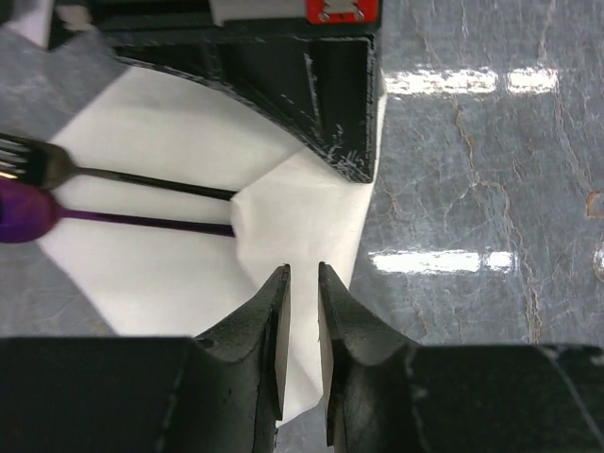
Which side of the gripper, from the camera's view, would an incorrect description put the purple spoon at (21, 213) on, left or right?
=> right
If I widen the canvas only on the side where the fork at (33, 160) lies relative to the gripper, do I extend the left or right edge?
=> left
